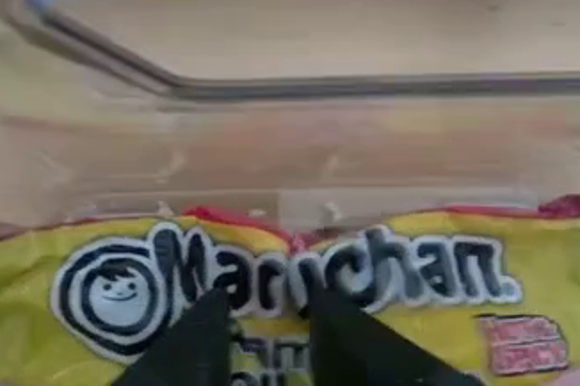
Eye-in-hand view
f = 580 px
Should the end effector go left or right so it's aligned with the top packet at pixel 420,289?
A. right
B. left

A

